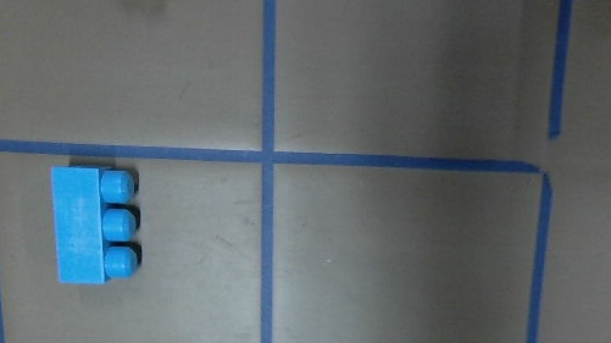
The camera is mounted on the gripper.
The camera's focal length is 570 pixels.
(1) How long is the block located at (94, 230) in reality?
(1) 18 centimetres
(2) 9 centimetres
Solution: 2
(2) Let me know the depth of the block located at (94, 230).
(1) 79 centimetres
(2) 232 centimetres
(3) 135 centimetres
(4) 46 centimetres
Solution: 4
